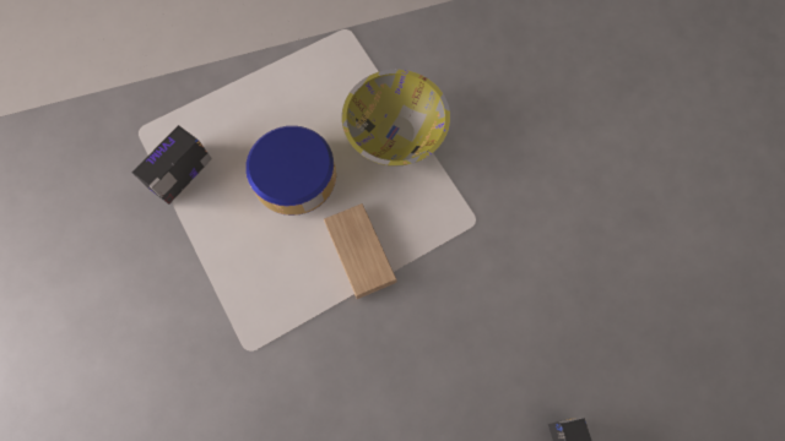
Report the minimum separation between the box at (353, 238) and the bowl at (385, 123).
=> 4.2 centimetres
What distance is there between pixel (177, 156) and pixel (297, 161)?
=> 11.3 centimetres
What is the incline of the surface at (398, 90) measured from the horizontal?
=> 49°
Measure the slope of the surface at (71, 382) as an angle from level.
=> 0°
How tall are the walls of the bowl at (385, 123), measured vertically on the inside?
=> 3.4 centimetres
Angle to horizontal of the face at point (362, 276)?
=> 0°
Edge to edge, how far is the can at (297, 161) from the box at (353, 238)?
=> 1.6 centimetres
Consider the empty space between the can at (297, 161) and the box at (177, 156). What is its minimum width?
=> 4.6 centimetres
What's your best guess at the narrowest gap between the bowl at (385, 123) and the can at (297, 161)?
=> 1.9 centimetres
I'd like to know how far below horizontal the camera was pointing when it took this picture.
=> 71°
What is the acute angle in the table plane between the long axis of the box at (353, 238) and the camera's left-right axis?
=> 66°
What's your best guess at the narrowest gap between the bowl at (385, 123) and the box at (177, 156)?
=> 13.7 centimetres
